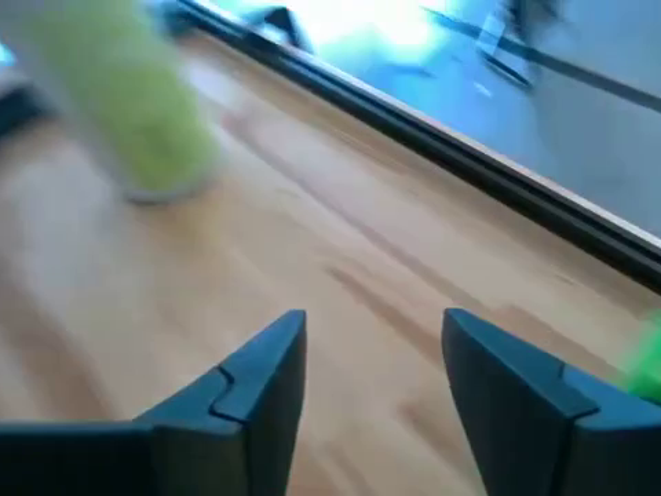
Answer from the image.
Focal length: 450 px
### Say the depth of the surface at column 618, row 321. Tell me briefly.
Roughly 29.1 cm.

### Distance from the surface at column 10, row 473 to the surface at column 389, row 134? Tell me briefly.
Somewhere around 40.6 cm.

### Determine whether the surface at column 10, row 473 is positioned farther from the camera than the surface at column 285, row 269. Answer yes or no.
no

